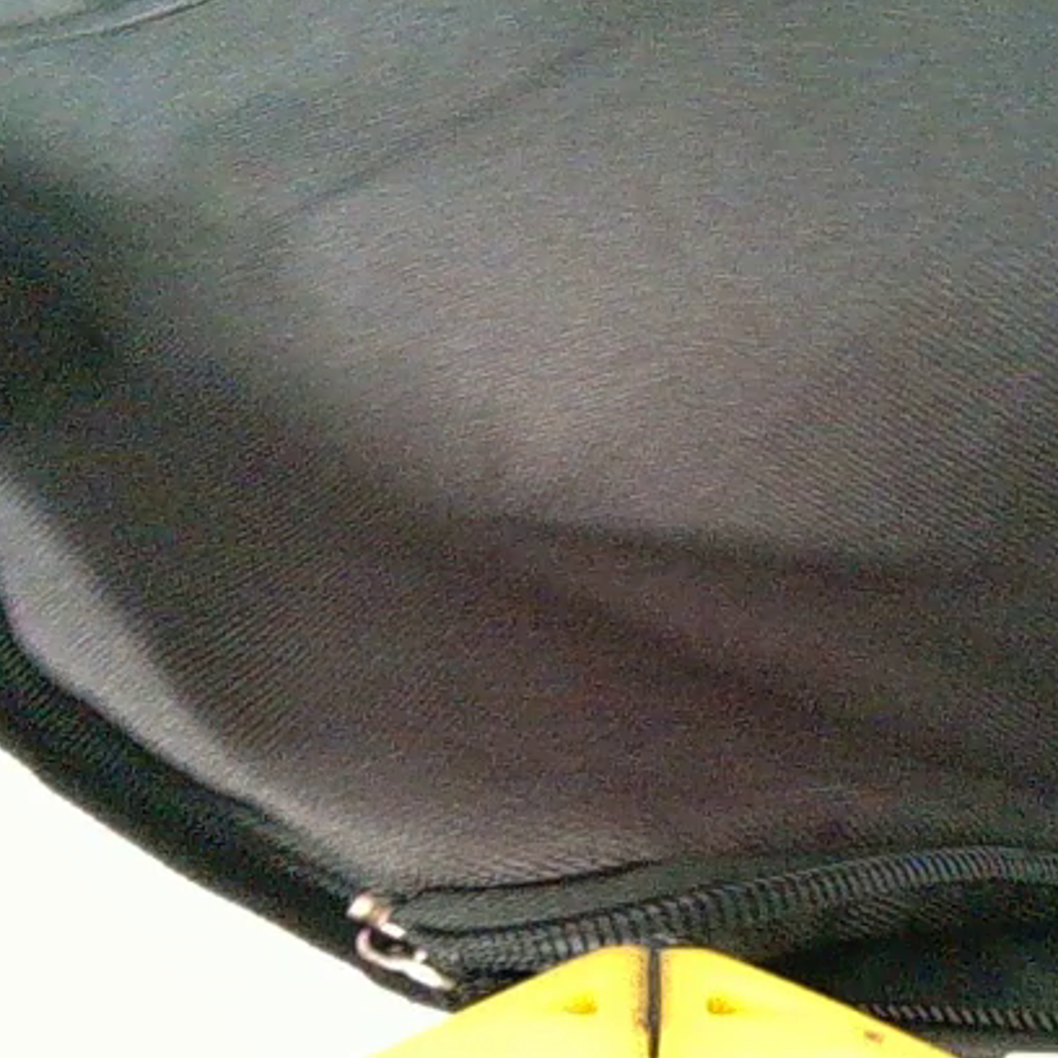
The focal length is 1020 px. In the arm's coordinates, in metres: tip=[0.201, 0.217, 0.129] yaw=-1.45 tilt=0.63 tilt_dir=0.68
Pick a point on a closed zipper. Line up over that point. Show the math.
Closed zipper: at (857, 882)
Going straight down, the gripper lands at: (766, 915)
Error right in the image: about 0.011 m
Error up in the image: about 0.004 m
Image right, in the arm's axes = (cos(yaw), sin(yaw)) = (cos(-1.45), sin(-1.45)) = (0.121, -0.993)
Image up, in the arm's axes = (-sin(yaw), cos(yaw)) = (0.993, 0.121)
Move = error right * image right + error up * image up = 0.011 * (0.121, -0.993) + 0.004 * (0.993, 0.121) = (0.005, -0.010) m
Goal = tip + move = (0.201, 0.217) + (0.005, -0.010) = (0.206, 0.207) m
Distance to move = sqrt(0.005^2 + (-0.010)^2) = 0.011 m
Lined up before moving (within 0.02 m)? 0.011 < 0.02, so yes
